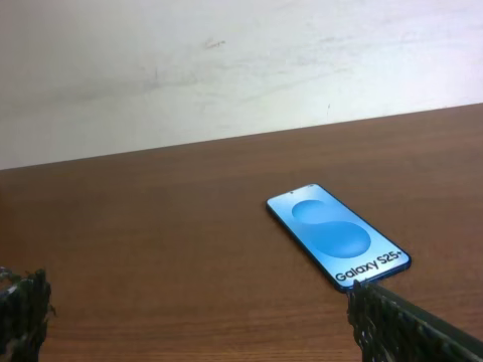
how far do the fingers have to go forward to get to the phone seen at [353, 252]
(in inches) 7.1
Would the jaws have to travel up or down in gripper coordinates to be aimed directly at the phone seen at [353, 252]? down
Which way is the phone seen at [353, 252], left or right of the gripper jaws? right
